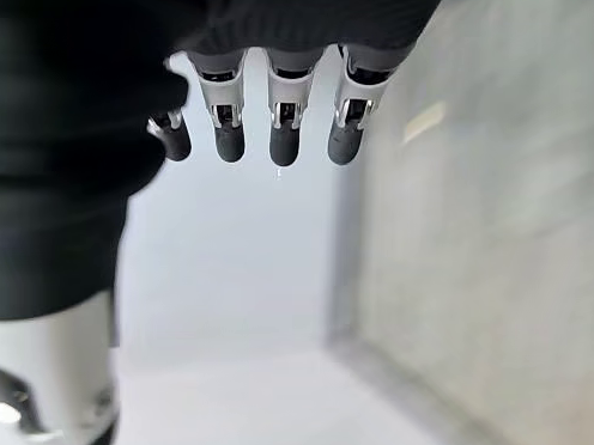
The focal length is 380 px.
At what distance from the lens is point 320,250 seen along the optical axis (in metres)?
1.180

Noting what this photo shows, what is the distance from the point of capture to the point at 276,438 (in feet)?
2.777

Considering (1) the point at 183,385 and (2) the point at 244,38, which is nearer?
(2) the point at 244,38

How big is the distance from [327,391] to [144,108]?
3.578 ft

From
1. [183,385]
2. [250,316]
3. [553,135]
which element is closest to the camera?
[553,135]

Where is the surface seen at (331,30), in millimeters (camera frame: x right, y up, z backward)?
(7, 42, -87)

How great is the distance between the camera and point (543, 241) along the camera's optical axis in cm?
82.9

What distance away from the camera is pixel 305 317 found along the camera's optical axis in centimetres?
121.3

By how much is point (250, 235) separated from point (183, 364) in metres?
0.438

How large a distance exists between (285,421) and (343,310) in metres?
0.453

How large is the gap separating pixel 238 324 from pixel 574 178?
86.2cm

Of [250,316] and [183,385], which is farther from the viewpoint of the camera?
[250,316]

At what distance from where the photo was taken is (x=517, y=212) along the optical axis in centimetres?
87.3

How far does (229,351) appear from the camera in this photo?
3.691ft

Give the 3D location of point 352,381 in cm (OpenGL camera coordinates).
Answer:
(15.9, -45.8, -109.0)

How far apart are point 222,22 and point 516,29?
0.979m

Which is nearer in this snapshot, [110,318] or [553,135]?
[110,318]

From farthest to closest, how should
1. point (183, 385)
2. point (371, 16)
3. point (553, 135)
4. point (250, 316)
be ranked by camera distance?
1. point (250, 316)
2. point (183, 385)
3. point (553, 135)
4. point (371, 16)

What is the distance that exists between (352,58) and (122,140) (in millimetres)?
88

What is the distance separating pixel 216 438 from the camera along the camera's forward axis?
0.825 meters

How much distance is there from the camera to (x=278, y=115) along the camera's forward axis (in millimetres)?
183

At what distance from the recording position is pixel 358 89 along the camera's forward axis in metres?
0.161

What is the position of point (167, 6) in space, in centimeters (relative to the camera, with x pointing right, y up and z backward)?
(-2.0, 3.3, -5.9)
